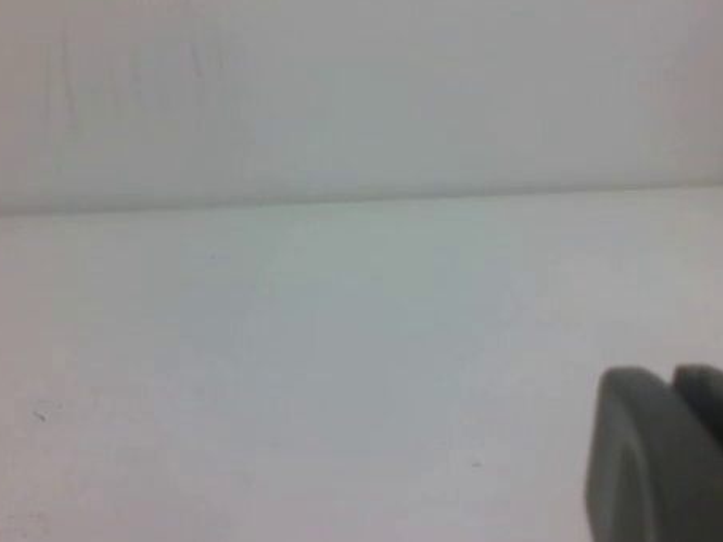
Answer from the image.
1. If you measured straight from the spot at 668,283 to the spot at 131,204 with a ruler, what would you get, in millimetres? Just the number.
396
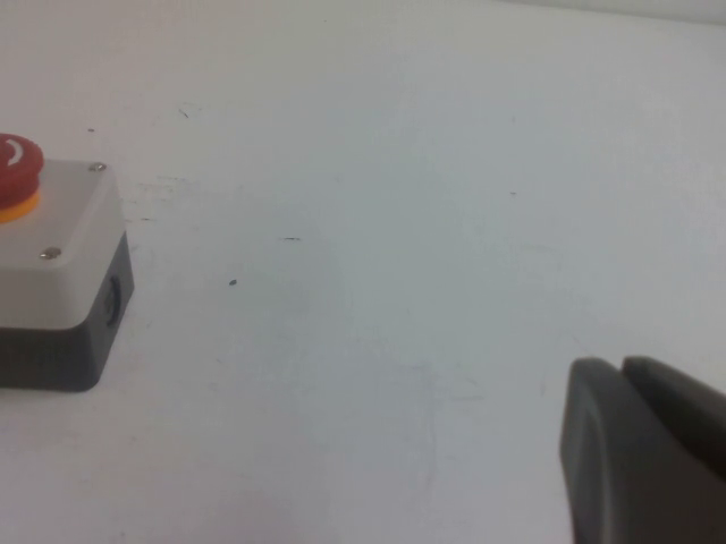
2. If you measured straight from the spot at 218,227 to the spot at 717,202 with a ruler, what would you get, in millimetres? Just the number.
302
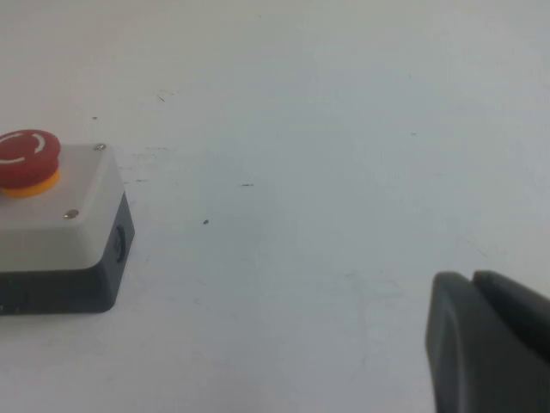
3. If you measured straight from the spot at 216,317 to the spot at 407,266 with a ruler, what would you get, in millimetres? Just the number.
113
